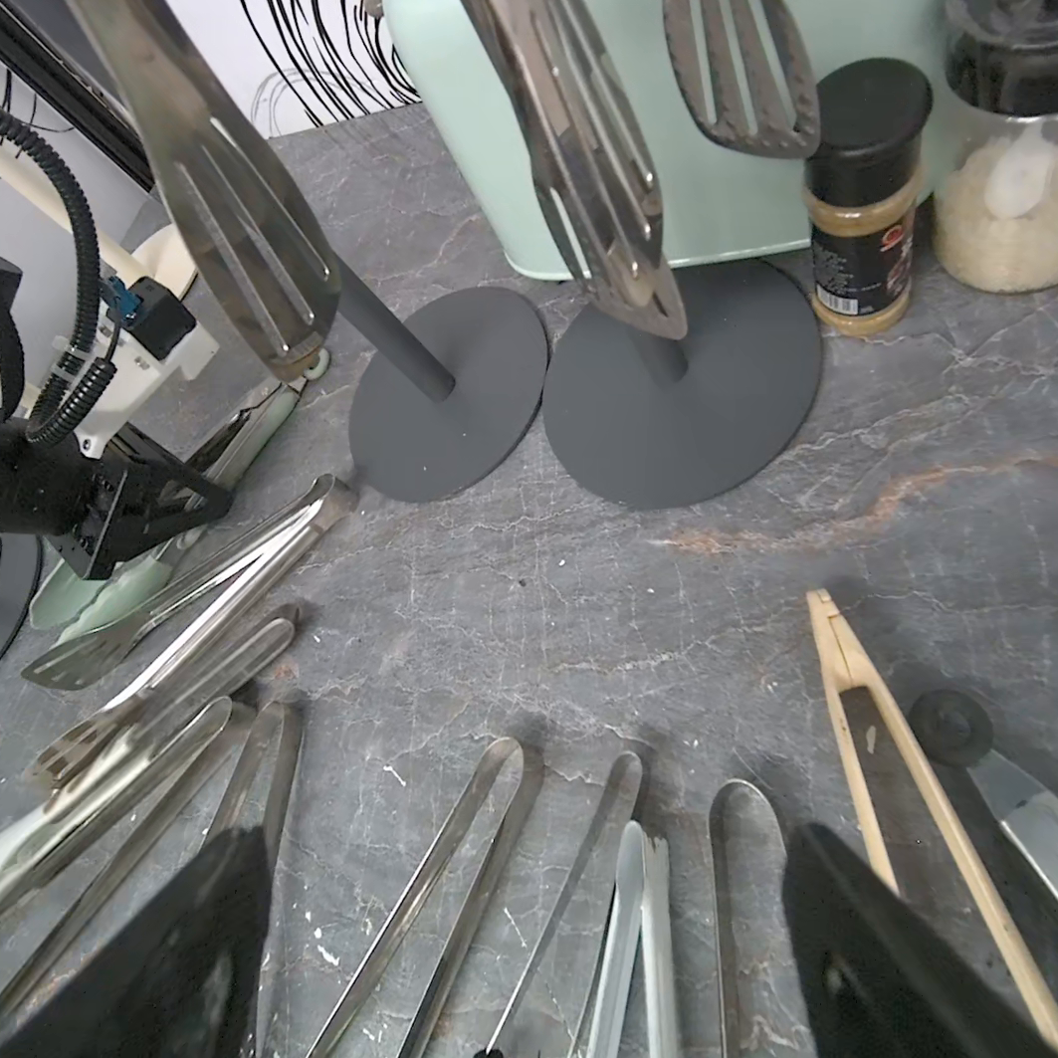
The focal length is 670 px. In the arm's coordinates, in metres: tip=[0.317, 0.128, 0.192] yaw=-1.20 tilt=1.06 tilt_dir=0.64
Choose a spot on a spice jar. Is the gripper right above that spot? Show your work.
Spice jar: at (877, 98)
Where the gripper would land: (746, 886)
Error right in the image ≈ 0.094 m
Error up in the image ≈ 0.210 m
Image right, in the arm's axes = (cos(yaw), sin(yaw)) = (cos(-1.20), sin(-1.20)) = (0.362, -0.932)
Image up, in the arm's axes = (-sin(yaw), cos(yaw)) = (0.932, 0.362)
Move = error right · image right + error up · image up = 0.094 · (0.362, -0.932) + 0.210 · (0.932, 0.362) = (0.230, -0.012) m
New position = tip + move = (0.317, 0.128) + (0.230, -0.012) = (0.547, 0.116) m
Length of the move = √(0.230² + (-0.012)²) = 0.230 m
Lined up (within 0.02 m)? 0.230 ≥ 0.02, so no
